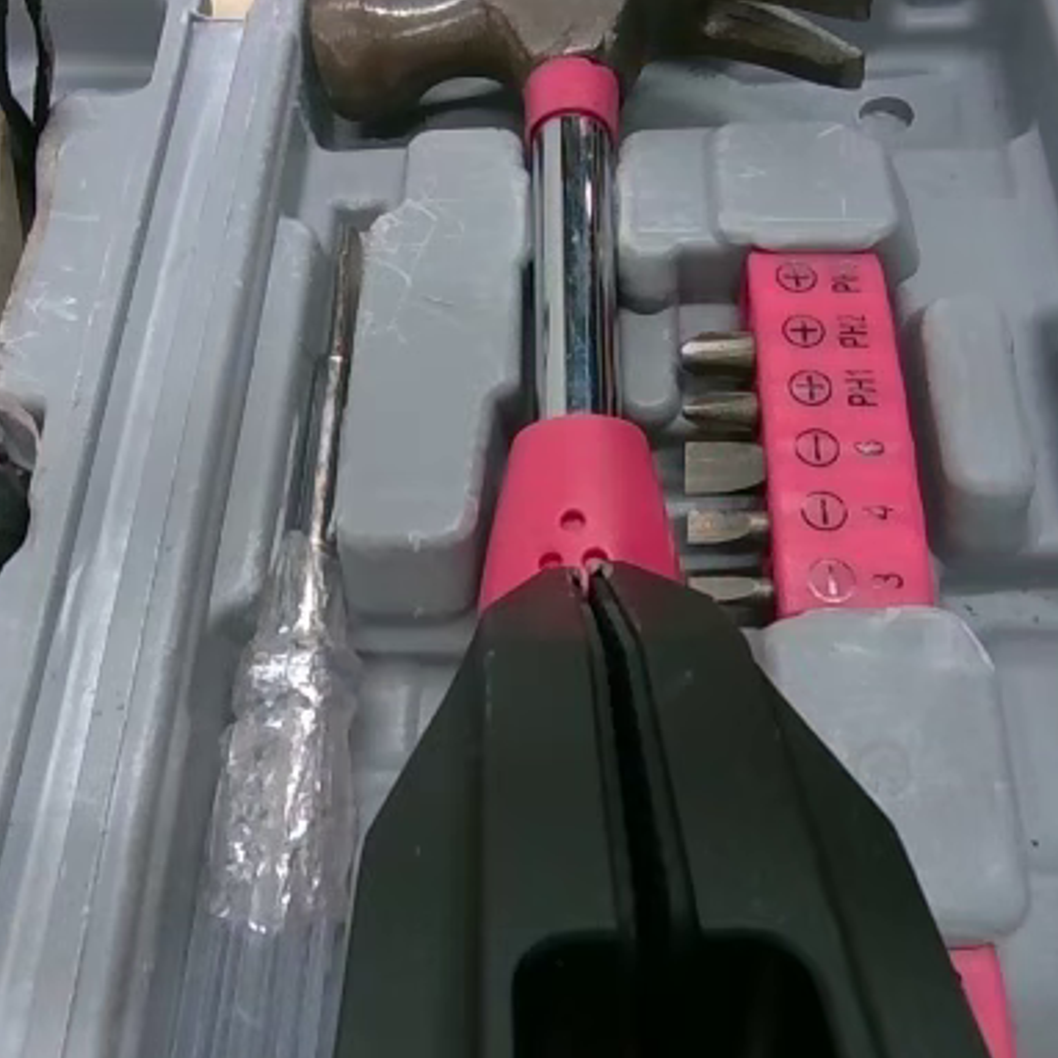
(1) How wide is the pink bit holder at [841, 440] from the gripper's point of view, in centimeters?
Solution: 1.6
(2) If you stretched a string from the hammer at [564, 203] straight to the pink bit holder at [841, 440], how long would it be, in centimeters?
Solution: 4.4
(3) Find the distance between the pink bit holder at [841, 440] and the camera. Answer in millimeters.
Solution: 117
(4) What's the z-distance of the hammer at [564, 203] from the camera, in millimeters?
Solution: 132
